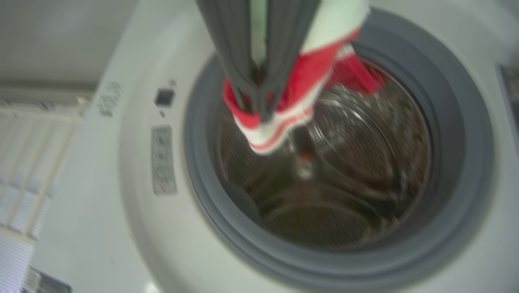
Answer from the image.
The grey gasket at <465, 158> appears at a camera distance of eighteen centimetres.
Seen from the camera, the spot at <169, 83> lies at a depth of twenty-three centimetres.
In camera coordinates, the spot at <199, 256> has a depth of seventeen centimetres.
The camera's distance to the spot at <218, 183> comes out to twenty centimetres.
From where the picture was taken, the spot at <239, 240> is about seventeen centimetres away.
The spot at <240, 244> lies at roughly seventeen centimetres from the camera.
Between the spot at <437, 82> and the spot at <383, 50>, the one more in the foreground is the spot at <437, 82>.
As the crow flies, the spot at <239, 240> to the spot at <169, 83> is nineteen centimetres.
